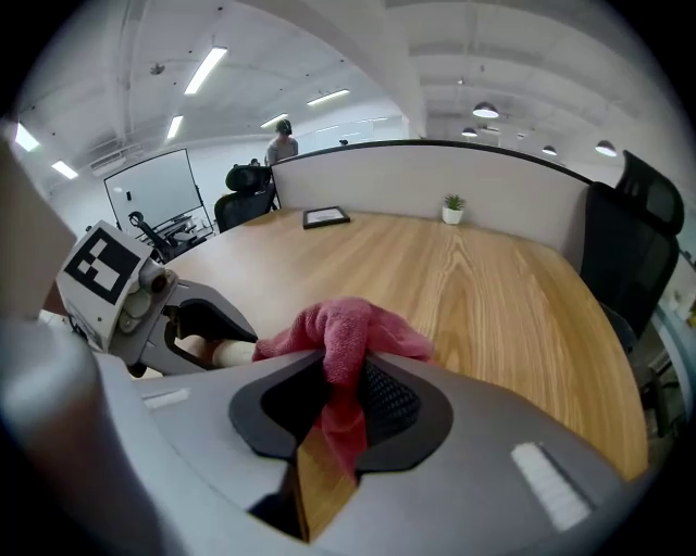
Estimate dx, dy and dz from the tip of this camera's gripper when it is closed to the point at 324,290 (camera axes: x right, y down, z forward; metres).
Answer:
(-0.028, -0.023, 0.145)

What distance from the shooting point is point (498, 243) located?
33.5 cm

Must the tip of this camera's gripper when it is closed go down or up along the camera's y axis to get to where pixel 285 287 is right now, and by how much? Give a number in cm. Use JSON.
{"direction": "up", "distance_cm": 2.6}

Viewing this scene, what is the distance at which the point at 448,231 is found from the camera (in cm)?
40.7

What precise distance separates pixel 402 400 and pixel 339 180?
0.691 meters

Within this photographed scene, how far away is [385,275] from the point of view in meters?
0.270

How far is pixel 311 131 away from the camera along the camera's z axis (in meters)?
4.356

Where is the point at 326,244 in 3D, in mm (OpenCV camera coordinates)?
(-49, -64, 391)

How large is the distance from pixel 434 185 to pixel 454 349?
49.6cm

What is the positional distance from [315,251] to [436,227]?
349mm

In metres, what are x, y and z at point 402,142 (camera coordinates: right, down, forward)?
(0.181, -0.415, 0.433)

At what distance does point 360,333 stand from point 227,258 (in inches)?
17.58

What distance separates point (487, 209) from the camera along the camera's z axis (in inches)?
15.60

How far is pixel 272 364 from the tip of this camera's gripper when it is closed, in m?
0.045

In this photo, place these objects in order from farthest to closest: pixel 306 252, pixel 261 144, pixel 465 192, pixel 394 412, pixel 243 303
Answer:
1. pixel 261 144
2. pixel 465 192
3. pixel 306 252
4. pixel 243 303
5. pixel 394 412

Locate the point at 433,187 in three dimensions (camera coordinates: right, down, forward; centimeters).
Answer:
(27.7, -26.9, 45.6)

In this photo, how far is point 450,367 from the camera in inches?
5.25

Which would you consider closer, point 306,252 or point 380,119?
point 306,252

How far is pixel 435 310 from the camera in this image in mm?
198

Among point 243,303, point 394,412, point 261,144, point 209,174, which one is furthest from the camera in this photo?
point 261,144

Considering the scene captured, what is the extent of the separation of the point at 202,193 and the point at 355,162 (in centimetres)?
550.7

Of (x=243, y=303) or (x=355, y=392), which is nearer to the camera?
(x=355, y=392)

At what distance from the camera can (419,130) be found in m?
3.944

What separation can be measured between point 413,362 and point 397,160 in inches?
22.92

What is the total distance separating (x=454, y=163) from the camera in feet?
1.271

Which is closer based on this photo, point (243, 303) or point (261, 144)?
point (243, 303)

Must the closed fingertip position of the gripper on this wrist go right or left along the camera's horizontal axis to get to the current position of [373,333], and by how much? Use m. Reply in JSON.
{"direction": "right", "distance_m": 0.025}
